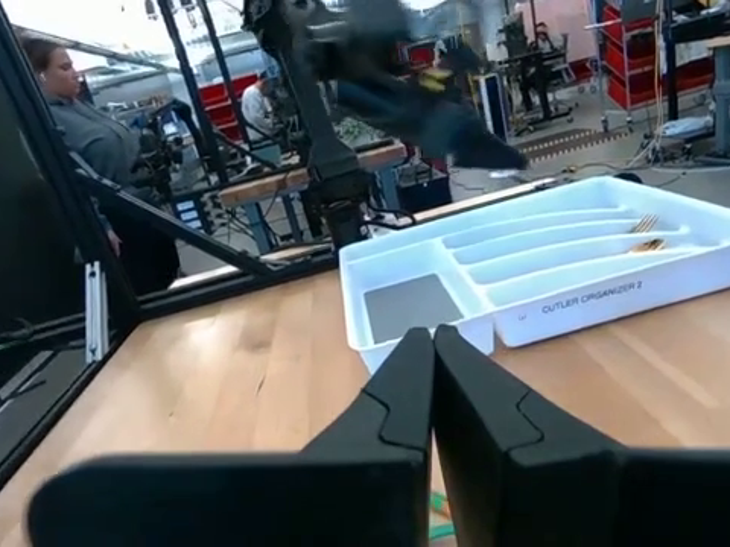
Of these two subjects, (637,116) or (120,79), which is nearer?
(120,79)

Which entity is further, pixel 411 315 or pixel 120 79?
pixel 120 79

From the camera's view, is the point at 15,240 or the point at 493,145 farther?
the point at 15,240

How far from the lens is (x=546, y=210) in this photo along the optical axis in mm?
667

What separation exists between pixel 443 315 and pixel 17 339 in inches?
26.50

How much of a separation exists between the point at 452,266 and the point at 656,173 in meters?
3.691

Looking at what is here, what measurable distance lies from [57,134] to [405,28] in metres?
0.514

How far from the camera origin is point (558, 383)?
0.377 meters

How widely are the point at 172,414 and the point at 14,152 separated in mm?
3154

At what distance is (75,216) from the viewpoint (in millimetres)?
711

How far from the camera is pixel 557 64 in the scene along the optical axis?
469.8cm

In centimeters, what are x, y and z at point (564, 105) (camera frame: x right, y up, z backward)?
(198.8, 166.8, -482.2)

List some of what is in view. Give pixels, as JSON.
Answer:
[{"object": "person", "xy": [69, 122]}]

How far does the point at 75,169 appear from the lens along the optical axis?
27.15 inches

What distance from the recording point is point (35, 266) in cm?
284.5

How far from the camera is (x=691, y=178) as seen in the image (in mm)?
3268

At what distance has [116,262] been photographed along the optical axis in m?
0.747

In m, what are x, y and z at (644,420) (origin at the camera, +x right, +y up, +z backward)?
(0.186, -0.097, -0.320)
